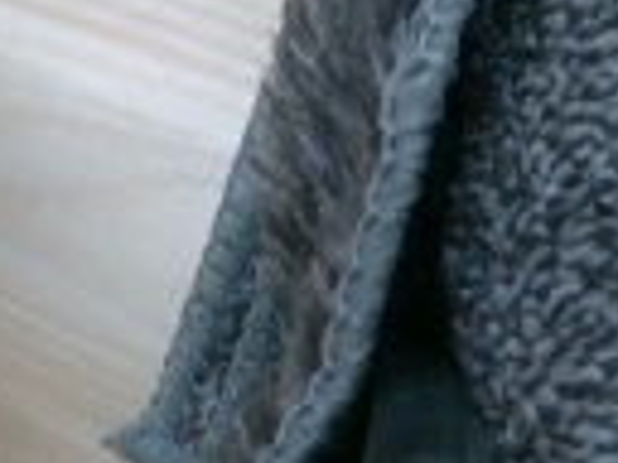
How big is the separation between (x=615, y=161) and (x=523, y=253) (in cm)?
1.0

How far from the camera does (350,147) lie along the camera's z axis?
92 mm

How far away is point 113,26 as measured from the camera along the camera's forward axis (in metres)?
0.26

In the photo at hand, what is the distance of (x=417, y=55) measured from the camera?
86 millimetres

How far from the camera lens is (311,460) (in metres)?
0.09

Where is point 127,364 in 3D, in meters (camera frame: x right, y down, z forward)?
(-0.035, 0.026, 0.211)

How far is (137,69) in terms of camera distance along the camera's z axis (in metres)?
0.25

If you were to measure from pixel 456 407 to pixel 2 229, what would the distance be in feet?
0.54

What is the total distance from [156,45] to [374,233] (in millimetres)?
176

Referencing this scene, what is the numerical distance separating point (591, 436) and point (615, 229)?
0.02m

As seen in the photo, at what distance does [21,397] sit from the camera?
20.9cm

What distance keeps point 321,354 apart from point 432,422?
13 millimetres

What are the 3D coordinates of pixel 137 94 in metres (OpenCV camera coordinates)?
(-0.037, -0.030, 0.246)

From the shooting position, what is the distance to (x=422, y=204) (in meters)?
0.09

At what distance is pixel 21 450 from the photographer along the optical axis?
203mm

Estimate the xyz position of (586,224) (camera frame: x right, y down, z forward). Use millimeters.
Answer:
(22, -1, 83)

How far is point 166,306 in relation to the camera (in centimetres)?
21.7
